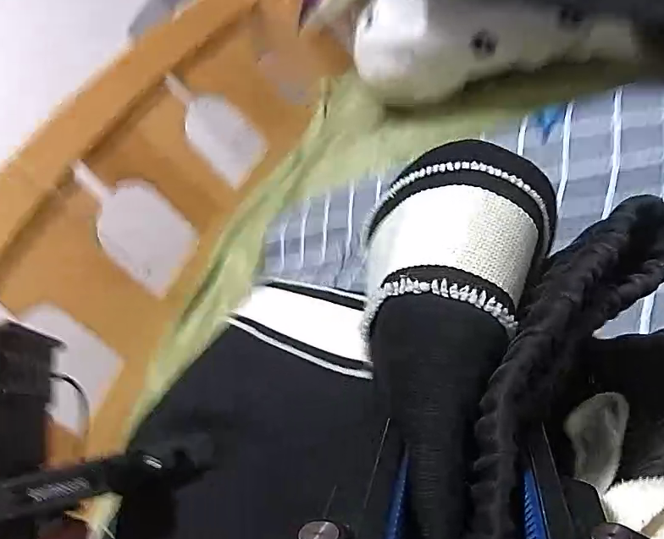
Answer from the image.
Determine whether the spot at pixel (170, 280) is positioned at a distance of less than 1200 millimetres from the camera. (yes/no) Yes
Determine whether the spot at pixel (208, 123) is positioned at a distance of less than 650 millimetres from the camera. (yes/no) No
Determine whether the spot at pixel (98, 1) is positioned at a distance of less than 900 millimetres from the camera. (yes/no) No
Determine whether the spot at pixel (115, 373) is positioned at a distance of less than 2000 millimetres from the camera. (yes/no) Yes
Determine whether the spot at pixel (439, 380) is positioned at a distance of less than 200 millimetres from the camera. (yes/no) Yes
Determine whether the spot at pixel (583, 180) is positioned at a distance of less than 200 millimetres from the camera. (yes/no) No
